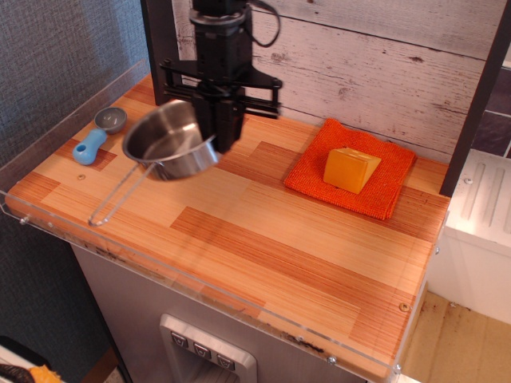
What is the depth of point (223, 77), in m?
0.371
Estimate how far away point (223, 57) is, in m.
0.360
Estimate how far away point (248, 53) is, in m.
0.390
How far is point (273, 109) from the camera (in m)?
0.376
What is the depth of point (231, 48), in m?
0.356
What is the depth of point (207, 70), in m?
0.373
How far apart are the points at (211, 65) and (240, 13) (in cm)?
4.3
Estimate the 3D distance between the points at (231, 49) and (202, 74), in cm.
3.4
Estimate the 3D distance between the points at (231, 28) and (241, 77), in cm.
4.4
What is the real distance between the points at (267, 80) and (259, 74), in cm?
1.2
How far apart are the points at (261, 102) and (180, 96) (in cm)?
7.1
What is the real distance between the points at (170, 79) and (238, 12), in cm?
8.5
